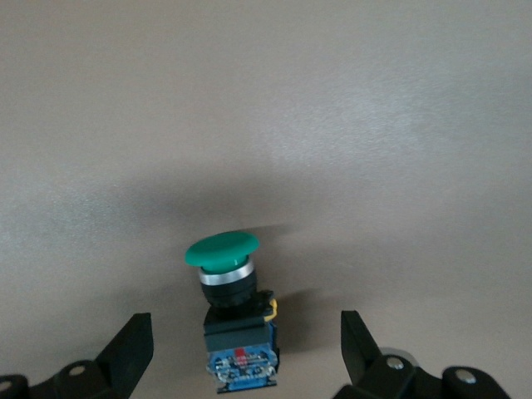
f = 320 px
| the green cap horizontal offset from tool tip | Left 1.2 centimeters |
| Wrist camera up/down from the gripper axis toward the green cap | Up |
